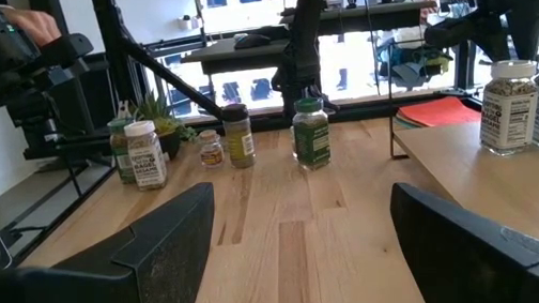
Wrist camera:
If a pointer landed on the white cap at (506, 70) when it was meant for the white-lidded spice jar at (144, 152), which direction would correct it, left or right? left
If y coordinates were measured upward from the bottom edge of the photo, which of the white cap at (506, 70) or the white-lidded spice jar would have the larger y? the white cap
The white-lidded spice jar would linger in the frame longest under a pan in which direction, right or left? left
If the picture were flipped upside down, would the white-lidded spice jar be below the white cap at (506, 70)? no
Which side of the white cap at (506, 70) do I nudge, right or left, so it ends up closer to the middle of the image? right
